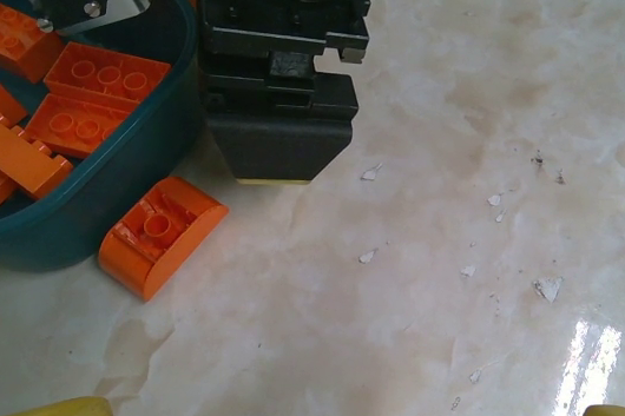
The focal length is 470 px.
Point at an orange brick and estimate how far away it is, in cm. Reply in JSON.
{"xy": [10, 40], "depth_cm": 27.1}
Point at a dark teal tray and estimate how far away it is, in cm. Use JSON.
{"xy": [48, 233], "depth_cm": 19.7}
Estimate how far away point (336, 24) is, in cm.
17.1
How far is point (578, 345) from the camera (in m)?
0.232
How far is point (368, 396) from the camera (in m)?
0.220
